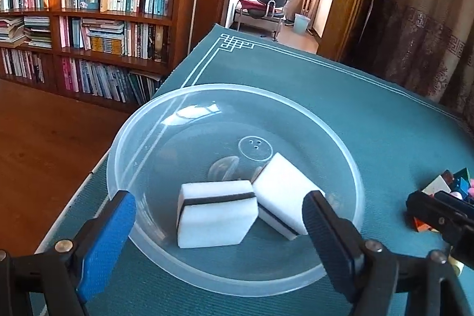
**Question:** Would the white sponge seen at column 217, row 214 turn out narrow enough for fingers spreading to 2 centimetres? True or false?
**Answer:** false

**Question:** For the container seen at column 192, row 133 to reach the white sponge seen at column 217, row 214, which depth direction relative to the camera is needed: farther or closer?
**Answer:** closer

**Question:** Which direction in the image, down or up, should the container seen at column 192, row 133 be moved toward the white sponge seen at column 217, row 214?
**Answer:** down

